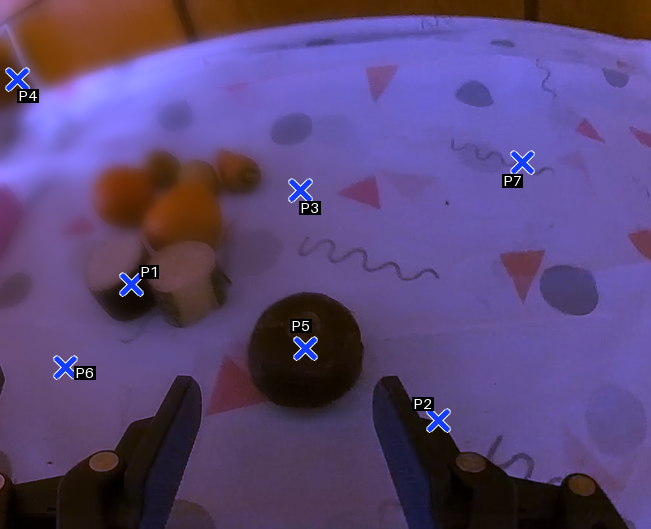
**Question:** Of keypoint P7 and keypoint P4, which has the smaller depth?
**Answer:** keypoint P7

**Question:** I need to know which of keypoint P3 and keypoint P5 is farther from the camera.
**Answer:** I think keypoint P3.

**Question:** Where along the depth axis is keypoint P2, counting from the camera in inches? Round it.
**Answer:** It's 5 inches away.

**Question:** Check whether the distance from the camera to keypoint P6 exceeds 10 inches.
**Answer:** no

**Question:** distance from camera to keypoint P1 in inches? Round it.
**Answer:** Depth: 6 inches.

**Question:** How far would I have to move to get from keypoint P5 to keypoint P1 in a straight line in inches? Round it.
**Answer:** ~3 inches

